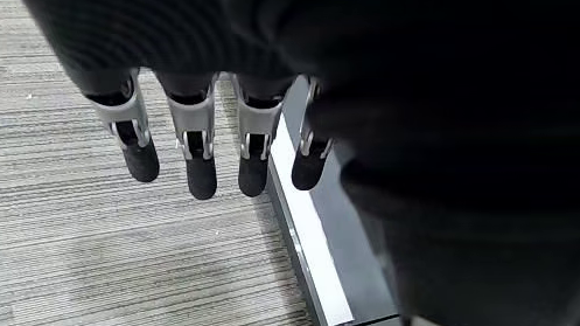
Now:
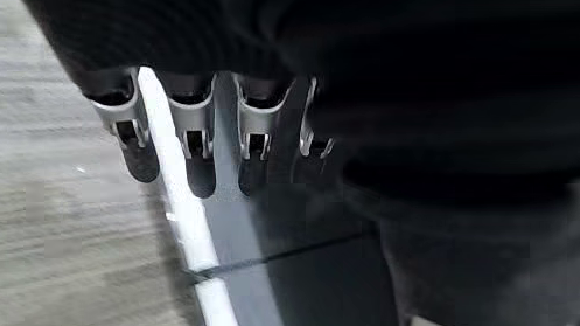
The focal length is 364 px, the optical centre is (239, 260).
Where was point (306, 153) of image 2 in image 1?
on the gripper
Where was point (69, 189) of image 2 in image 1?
[209, 251]
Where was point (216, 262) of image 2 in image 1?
[350, 316]
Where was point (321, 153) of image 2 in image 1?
on the gripper
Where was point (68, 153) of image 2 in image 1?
[207, 220]
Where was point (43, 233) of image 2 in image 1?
[190, 290]
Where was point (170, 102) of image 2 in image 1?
on the gripper
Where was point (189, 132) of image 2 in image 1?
on the gripper
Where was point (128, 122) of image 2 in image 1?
on the gripper
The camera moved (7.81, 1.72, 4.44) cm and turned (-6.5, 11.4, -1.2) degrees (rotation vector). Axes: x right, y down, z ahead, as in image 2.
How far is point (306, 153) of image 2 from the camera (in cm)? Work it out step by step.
Match in image 1: it moves with the camera, so can't triangulate
Depth ≈ 15.1 cm
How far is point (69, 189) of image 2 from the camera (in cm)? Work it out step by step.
Match in image 1: (209, 251)
Lens distortion: small
Corrected for the turn = (209, 251) rotated by (6.5, -11.4, 1.2) degrees = (134, 207)
Shift in x = 134 − 69 = 65 px
Pixels from centre = 134 − 239 = -105 px
Depth = (focal length × move right − pixels from centre × move ahead) / shift = (364 × 7.81 − (-105) × 4.44) / 65 = (2842.84 − (-466.2)) / 65 = 3309.04 / 65 = 50.9 cm
